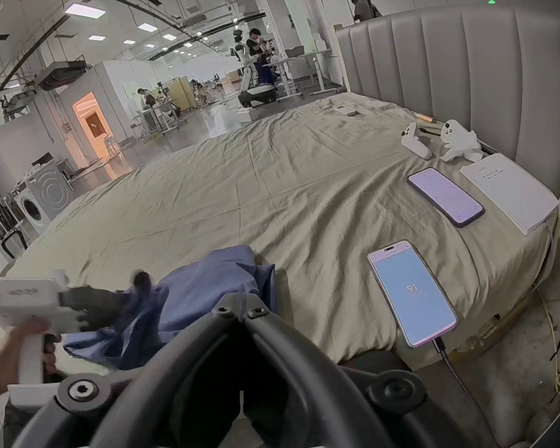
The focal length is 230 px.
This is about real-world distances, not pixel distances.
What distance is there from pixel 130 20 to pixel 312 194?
8.61 meters

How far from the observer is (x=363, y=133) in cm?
64.7

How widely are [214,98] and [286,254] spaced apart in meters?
7.34

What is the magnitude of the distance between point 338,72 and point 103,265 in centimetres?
404.7

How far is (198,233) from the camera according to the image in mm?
480

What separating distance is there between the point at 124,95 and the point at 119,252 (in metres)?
7.63

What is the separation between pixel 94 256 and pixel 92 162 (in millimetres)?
7830

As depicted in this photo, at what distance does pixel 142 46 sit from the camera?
192.54 inches

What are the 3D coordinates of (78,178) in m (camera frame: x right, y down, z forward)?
(-5.805, -1.194, 4.750)

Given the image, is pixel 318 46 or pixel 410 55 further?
pixel 318 46

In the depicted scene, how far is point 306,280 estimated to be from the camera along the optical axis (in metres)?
0.33

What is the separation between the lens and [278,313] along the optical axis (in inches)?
11.72

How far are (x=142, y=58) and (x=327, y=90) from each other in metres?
6.30

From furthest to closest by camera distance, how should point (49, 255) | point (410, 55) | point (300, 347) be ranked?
point (49, 255) → point (410, 55) → point (300, 347)

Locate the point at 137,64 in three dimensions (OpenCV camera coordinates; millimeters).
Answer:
(-4470, -5170, 5133)

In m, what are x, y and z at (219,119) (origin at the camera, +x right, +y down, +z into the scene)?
(-1.147, -2.047, 4.060)

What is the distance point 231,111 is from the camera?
172.38 inches

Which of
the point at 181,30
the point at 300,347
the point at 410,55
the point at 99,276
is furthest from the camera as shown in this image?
the point at 181,30

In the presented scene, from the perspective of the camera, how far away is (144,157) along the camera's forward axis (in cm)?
371.0

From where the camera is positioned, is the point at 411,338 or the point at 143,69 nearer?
the point at 411,338

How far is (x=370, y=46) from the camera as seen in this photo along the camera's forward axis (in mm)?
699

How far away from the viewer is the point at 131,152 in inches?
179.48

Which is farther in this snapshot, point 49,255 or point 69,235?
point 69,235
